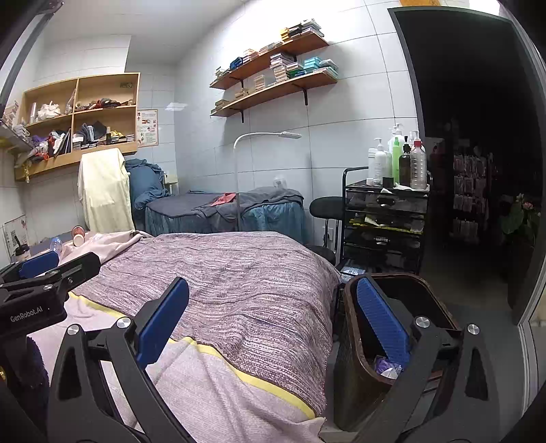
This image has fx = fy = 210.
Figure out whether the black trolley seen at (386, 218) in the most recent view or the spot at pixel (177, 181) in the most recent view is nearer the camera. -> the black trolley seen at (386, 218) in the most recent view
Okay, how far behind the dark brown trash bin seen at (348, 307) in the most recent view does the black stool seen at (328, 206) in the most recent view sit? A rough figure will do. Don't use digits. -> eighty-one centimetres
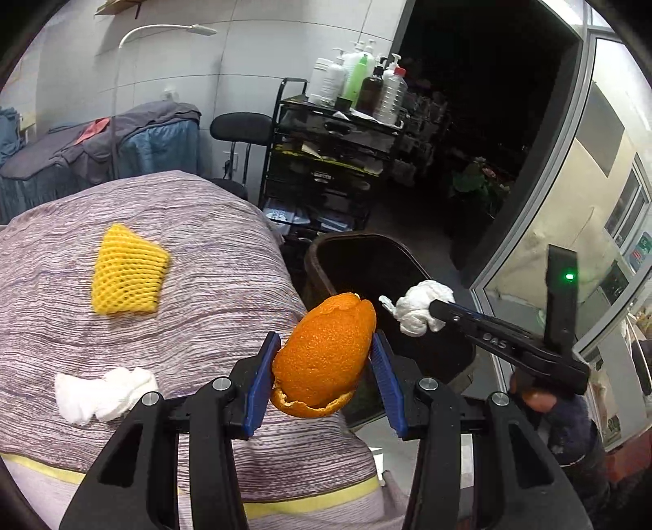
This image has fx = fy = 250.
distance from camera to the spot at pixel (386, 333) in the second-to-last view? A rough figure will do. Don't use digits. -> seven centimetres
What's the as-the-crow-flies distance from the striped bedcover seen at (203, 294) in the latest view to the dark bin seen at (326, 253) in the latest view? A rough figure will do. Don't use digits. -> twenty-five centimetres
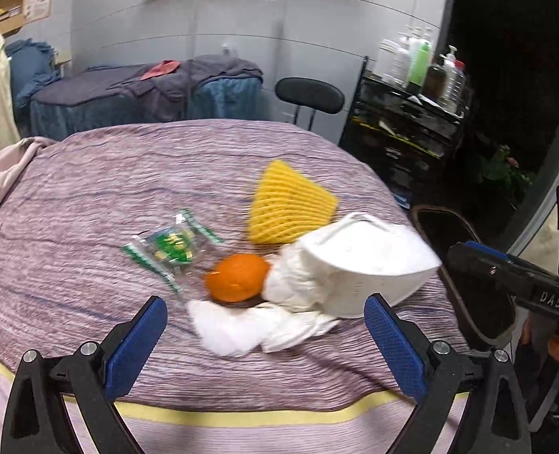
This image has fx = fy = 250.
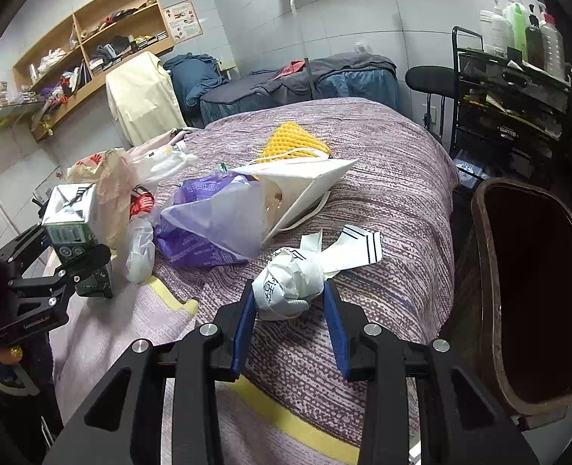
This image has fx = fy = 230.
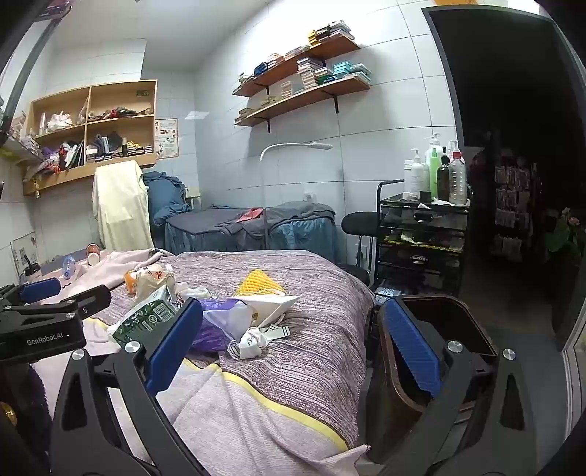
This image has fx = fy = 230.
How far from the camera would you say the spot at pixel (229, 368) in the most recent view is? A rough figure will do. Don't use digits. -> twenty-one centimetres
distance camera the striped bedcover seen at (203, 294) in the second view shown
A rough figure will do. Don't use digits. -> twenty-one centimetres
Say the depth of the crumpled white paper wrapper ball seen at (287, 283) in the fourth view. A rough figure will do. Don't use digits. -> ten centimetres
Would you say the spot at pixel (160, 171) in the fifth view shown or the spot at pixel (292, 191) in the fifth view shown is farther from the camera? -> the spot at pixel (160, 171) in the fifth view shown
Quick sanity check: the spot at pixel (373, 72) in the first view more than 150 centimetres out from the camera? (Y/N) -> N
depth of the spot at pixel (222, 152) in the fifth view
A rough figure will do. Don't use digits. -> two hundred thirty-seven centimetres
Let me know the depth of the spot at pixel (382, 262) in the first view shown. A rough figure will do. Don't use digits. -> seventy-five centimetres
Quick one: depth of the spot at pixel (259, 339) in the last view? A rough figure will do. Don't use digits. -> twenty-five centimetres
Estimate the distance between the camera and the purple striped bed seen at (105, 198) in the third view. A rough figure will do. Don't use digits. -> twenty-five centimetres
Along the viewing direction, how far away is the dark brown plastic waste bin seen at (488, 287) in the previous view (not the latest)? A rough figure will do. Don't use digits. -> fifteen centimetres
